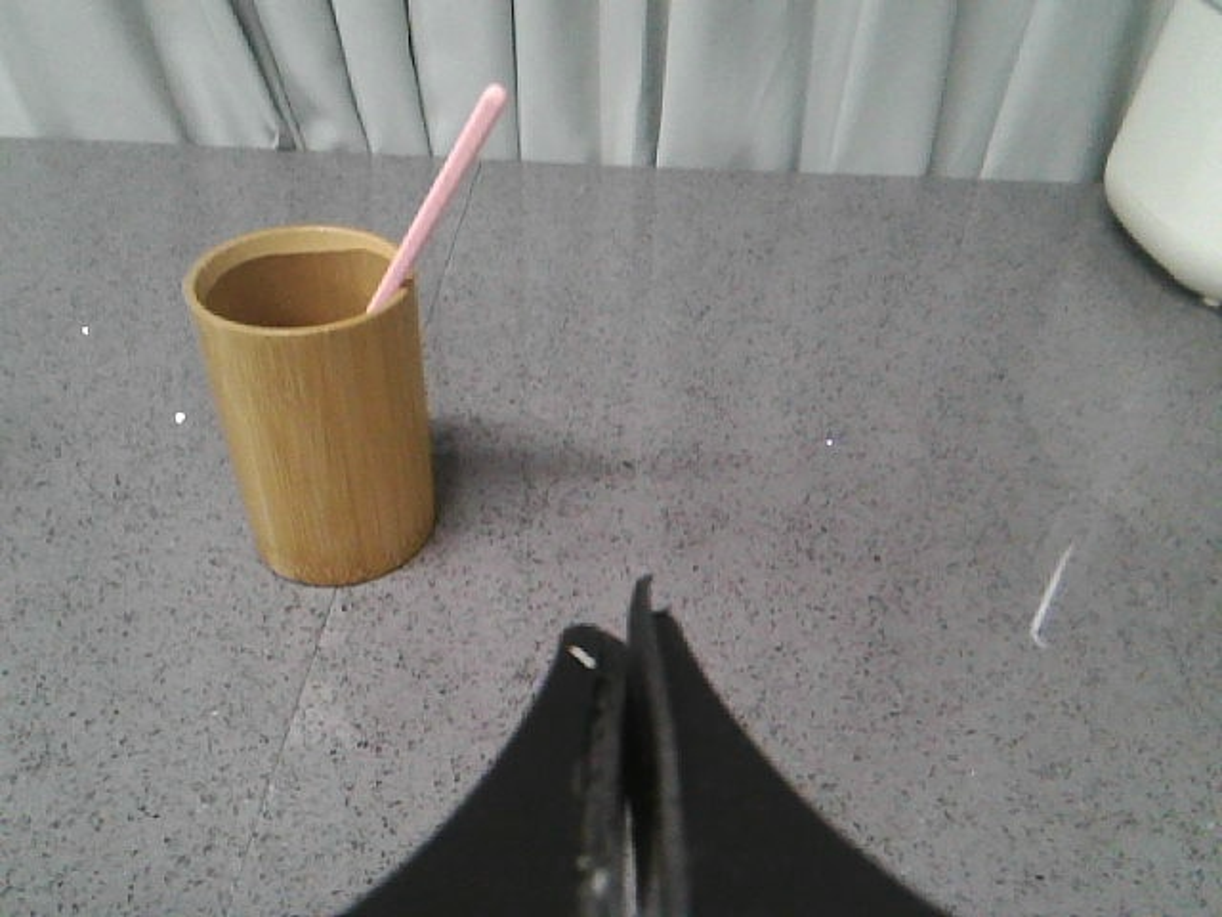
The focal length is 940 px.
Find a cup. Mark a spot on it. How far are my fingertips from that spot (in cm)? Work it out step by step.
Where the fingertips would meet: at (629, 694), depth: about 11.7 cm
Cup: at (316, 381), depth: about 33.6 cm
Ahead = object depth - fingertip depth = 33.6 - 11.7 = 21.9 cm
Right of the fingertips: about -10.6 cm
Down from the fingertips: about -5.2 cm
Total distance = sqrt(ahead^2 + right^2 + down^2) = sqrt(21.9^2 + (-10.6)^2 + (-5.2)^2) = 24.9 cm
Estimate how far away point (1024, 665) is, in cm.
38.5
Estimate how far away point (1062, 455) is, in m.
0.49
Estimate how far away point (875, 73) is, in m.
0.70
